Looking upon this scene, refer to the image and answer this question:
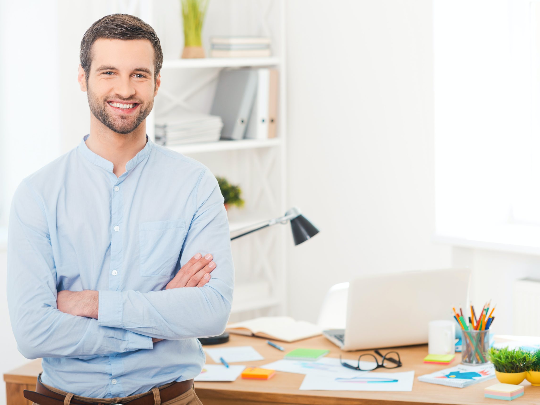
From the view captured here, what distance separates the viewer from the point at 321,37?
6858 millimetres

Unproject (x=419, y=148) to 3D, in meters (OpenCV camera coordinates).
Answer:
(0.68, -0.24, 6.08)

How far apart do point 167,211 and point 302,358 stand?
3.72ft

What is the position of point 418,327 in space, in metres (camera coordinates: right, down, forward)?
(0.48, 0.40, 4.33)

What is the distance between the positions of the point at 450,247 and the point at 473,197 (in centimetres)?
32

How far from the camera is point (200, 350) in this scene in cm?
338

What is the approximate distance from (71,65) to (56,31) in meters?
0.19

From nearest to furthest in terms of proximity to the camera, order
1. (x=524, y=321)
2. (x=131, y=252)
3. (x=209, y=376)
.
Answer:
(x=131, y=252), (x=209, y=376), (x=524, y=321)

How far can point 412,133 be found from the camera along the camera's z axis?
20.1 feet

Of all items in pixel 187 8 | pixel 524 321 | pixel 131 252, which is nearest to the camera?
pixel 131 252

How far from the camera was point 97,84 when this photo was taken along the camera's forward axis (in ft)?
10.4

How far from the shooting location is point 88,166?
3.25 metres

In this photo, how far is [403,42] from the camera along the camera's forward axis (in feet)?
20.1

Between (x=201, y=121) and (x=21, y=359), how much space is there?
4.86 feet

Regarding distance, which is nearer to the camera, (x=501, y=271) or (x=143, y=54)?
(x=143, y=54)

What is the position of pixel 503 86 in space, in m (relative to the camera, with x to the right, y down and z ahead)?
(1.07, -0.53, 6.12)

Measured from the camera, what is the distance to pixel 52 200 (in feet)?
10.3

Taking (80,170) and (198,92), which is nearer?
(80,170)

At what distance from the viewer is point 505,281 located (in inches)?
229

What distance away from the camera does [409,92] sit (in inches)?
241

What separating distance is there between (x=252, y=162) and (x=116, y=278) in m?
4.46

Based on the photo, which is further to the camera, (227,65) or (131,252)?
(227,65)

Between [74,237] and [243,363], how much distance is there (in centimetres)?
121
